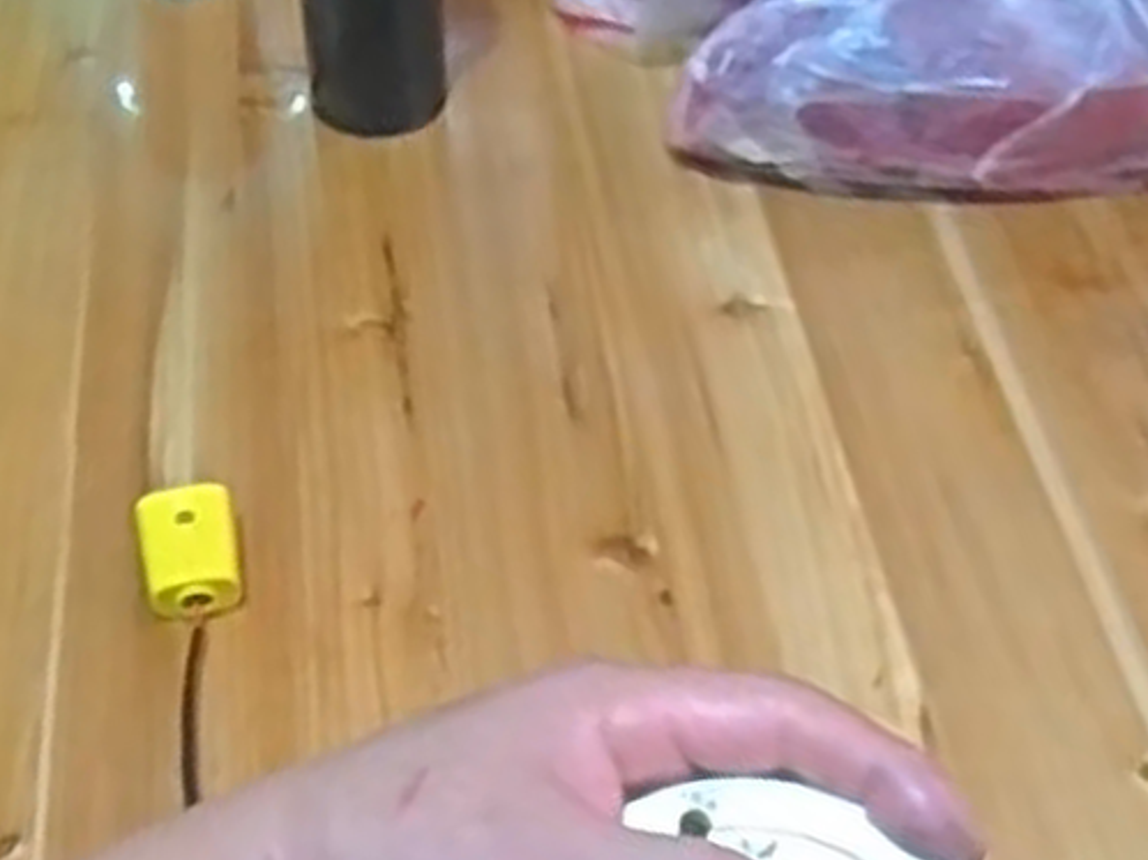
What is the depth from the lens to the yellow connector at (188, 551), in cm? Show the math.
Opposite edges: (188, 483), (188, 620)
True span across the line of sight ≈ 4.7 cm
Span in pixels = 620 − 483 = 137 px
Focal length ≈ 1700 px
Distance from the camera = focal length × true span / span in pixels = 1700 × 4.7 / 137 = 58.3 cm
